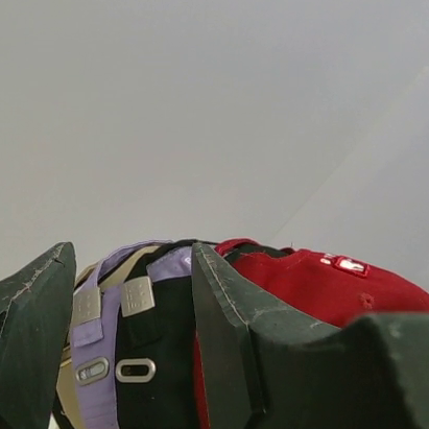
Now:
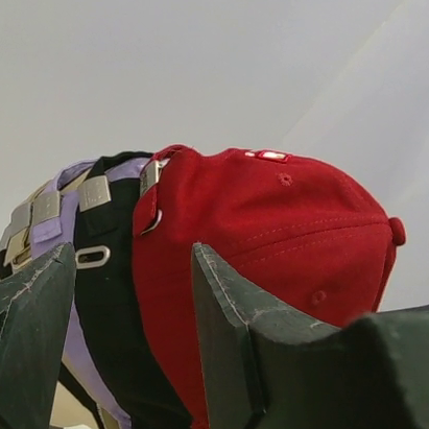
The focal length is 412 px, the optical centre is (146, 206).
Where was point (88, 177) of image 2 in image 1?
[130, 278]
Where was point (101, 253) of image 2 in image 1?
[146, 366]
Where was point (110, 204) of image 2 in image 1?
[154, 310]
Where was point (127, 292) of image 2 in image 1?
[176, 415]
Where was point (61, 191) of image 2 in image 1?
[101, 286]
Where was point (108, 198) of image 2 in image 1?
[151, 304]
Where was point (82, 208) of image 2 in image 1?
[125, 313]
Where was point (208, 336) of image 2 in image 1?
on the gripper
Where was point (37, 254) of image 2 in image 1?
[76, 359]
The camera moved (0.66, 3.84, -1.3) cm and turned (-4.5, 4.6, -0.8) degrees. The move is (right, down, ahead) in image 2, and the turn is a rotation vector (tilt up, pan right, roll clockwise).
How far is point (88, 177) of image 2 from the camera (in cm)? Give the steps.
Same point in image 1: (130, 278)
Lens distortion: small
With the camera's turn undone = (130, 278) rotated by (4.5, -4.6, 0.8) degrees = (96, 245)
Disparity in y = 245 − 177 = 68 px
Pixels from centre = 245 − 206 = 39 px
Depth = (focal length × move down − pixels from centre × move ahead) ÷ disparity = (412 × 3.84 − 39 × (-1.3)) ÷ 68 = (1582.08 − (-50.7)) ÷ 68 = 1632.78 ÷ 68 = 24.0 cm
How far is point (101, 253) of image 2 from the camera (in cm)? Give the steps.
Same point in image 1: (146, 366)
Lens distortion: small
With the camera's turn undone = (146, 366) rotated by (4.5, -4.6, 0.8) degrees = (111, 330)
Disparity in y = 330 − 253 = 77 px
Pixels from centre = 330 − 206 = 124 px
Depth = (focal length × move down − pixels from centre × move ahead) ÷ disparity = (412 × 3.84 − 124 × (-1.3)) ÷ 77 = (1582.08 − (-161.2)) ÷ 77 = 1743.28 ÷ 77 = 22.6 cm
